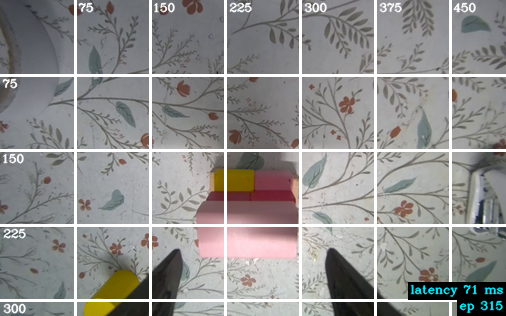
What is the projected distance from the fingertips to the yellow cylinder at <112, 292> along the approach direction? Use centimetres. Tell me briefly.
Still 3.3 cm.
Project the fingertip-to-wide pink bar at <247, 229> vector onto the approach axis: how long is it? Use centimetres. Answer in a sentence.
That'd be 1.5 cm.
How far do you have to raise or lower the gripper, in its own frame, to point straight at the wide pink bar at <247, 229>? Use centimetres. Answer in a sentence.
Nudge it 0.6 cm up.
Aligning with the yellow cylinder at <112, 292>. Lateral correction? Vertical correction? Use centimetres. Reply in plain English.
12.7 cm to the left and 8.7 cm down, then it's aligned.
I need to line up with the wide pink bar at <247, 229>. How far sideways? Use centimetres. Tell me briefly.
Roughly 0.3 cm to the left.
